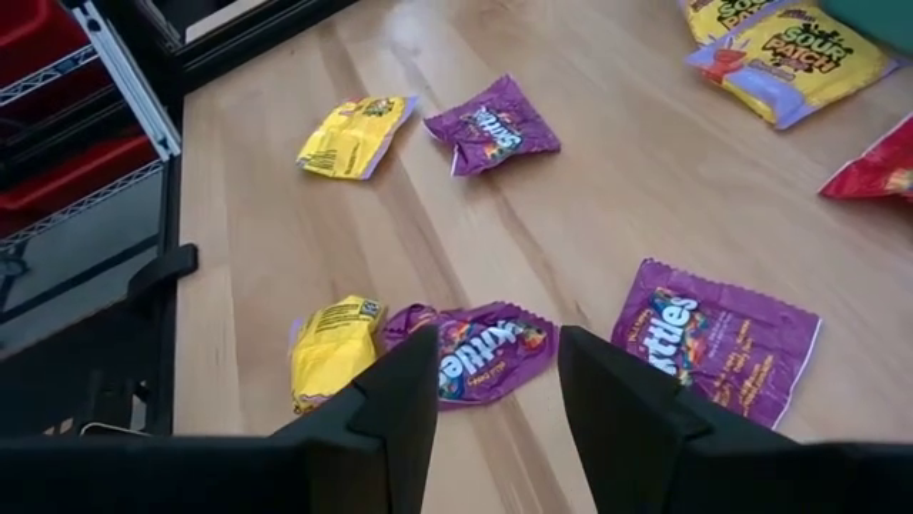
how far left or right do the fingers have to go to be in line with the small yellow packet seen at column 334, row 351
Measure in inches.
left by 2.7
how far left or right do the fingers have to go to be in line with the red candy packet seen at column 876, row 176
Measure in inches.
right by 7.0
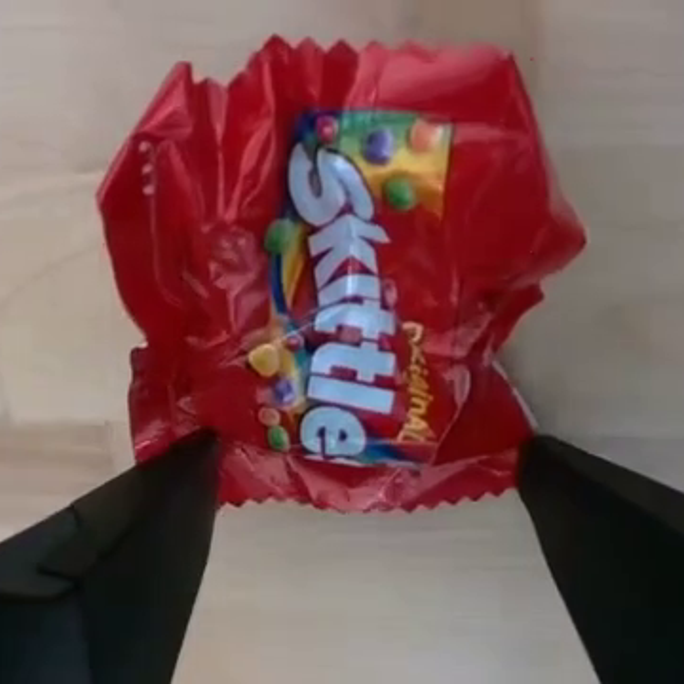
how far left or right do the fingers have to go to be in line with the red candy packet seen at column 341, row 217
Measure in inches.
left by 0.3
